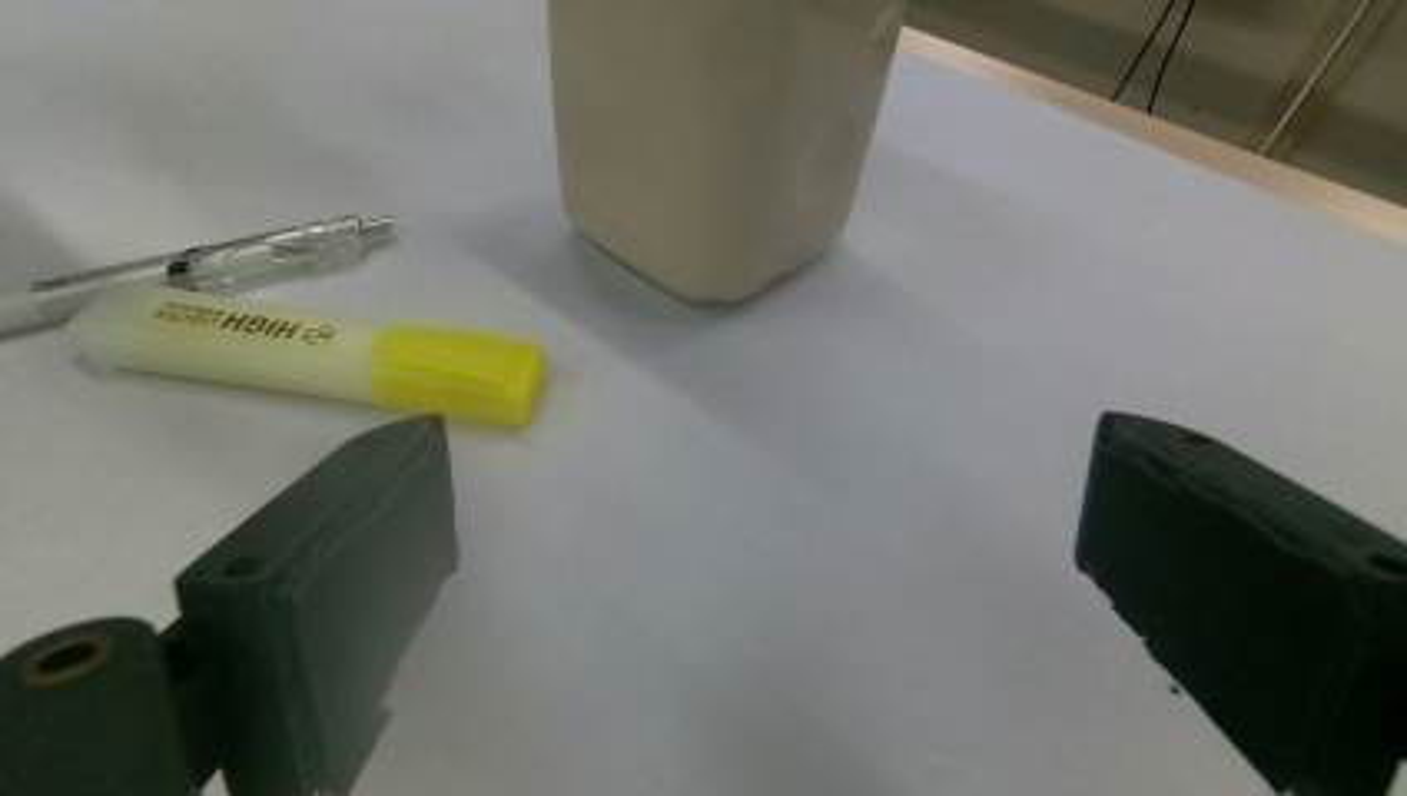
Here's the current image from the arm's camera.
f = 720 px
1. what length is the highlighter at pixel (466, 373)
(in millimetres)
About 118mm
